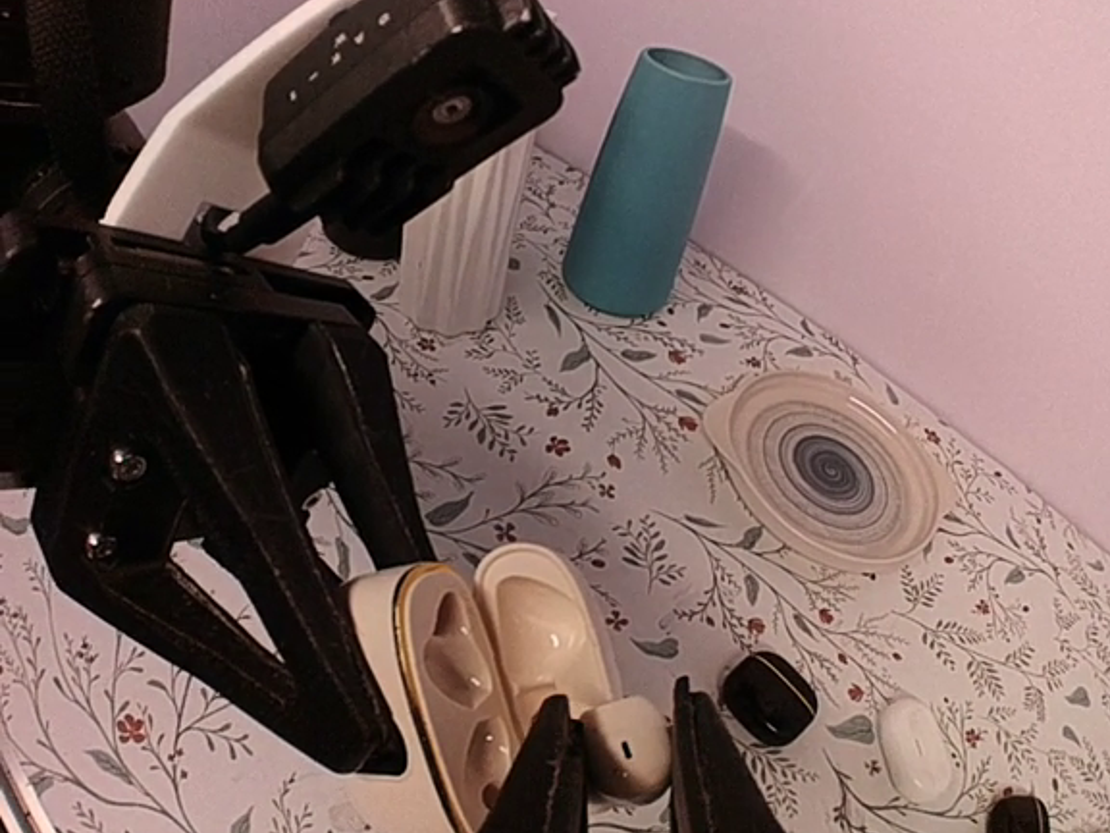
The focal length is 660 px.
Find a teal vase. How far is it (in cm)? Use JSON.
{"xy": [646, 186], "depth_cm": 47.2}
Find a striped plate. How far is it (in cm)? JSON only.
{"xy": [829, 469], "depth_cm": 48.0}
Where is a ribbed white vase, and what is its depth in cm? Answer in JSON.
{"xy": [463, 243], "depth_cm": 43.0}
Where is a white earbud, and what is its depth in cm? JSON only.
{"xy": [627, 745], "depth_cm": 8.0}
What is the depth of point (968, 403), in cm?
57.4
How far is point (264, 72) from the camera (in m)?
0.096
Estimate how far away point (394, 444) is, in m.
0.128
